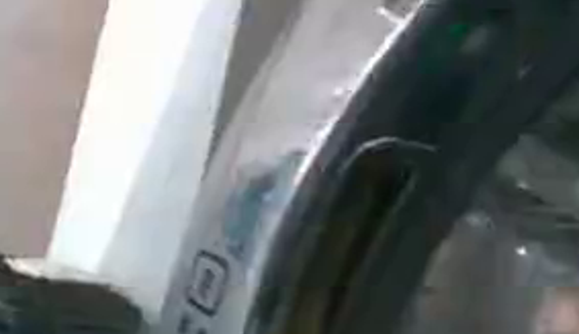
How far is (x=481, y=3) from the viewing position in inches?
9.55

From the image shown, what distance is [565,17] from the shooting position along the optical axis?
24.7cm

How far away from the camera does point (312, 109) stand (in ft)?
0.837

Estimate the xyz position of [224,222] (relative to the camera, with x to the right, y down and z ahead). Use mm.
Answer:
(-27, 22, 273)

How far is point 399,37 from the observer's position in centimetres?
24.6

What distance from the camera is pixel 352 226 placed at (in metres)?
0.256

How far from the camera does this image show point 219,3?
1.800 m

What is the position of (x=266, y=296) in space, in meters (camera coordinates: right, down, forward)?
(-0.009, 0.048, 0.253)

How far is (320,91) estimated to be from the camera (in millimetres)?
256

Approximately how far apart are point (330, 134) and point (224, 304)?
0.077 metres

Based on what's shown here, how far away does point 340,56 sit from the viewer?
10.06 inches

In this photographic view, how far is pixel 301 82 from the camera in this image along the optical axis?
10.34 inches

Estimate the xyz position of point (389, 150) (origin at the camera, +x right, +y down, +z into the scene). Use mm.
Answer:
(35, -5, 251)
